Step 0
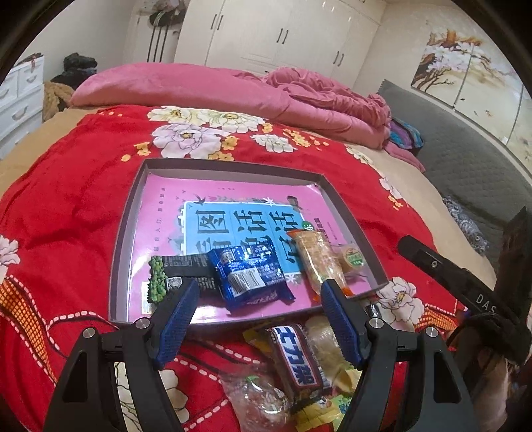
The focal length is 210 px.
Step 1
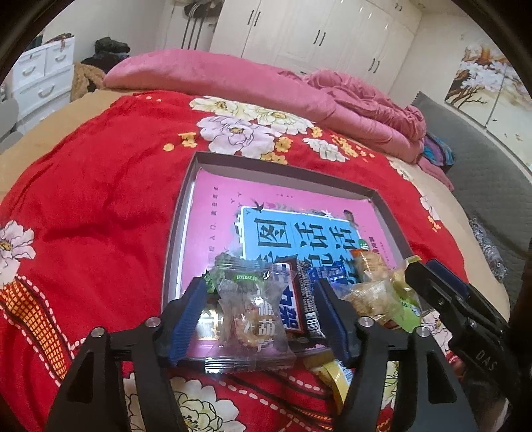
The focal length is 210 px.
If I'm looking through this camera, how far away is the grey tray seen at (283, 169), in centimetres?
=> 27.8 cm.
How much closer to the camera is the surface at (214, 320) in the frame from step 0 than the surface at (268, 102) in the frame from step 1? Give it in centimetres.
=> 33.3 cm.
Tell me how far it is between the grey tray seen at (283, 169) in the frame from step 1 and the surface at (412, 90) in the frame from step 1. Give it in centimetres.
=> 281.8 cm.
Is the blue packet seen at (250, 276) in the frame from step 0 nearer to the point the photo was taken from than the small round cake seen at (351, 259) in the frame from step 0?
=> Yep.
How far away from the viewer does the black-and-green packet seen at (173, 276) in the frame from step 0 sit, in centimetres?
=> 15.9 cm.
